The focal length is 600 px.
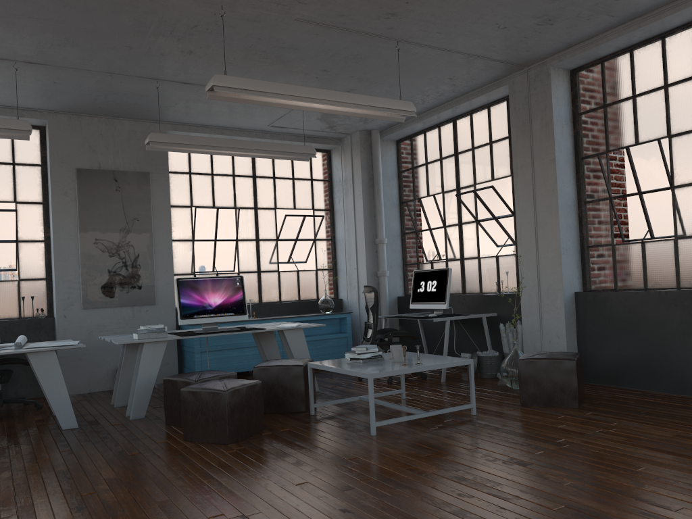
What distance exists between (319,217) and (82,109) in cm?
337

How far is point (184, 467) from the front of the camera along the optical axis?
12.2 feet

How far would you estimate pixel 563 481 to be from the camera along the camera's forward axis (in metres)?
3.14

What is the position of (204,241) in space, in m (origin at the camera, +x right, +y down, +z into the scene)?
(-1.91, -0.47, 8.09)

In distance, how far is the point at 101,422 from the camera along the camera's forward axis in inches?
208

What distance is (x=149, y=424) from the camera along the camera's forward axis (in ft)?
16.7

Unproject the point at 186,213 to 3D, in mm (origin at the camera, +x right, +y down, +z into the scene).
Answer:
(-2120, -830, 7979)

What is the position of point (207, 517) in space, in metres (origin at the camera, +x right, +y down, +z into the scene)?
(-0.67, 1.17, 2.89)

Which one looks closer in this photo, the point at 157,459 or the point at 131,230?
the point at 157,459

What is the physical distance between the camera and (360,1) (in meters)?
4.61

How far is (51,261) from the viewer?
23.2 ft

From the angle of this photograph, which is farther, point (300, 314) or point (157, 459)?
point (300, 314)

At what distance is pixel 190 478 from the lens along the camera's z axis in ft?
11.5

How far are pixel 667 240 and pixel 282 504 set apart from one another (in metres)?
4.21

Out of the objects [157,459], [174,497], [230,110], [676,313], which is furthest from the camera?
[230,110]

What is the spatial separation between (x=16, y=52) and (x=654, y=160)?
5.69 meters

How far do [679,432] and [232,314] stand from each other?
4.10 metres

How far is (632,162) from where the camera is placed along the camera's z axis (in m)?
5.50

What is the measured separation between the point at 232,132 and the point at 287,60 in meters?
2.50

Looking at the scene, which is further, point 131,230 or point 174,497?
point 131,230

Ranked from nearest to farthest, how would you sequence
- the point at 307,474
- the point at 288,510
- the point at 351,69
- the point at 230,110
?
1. the point at 288,510
2. the point at 307,474
3. the point at 351,69
4. the point at 230,110

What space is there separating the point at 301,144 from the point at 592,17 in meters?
4.50

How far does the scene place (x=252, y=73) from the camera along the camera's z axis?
19.8ft
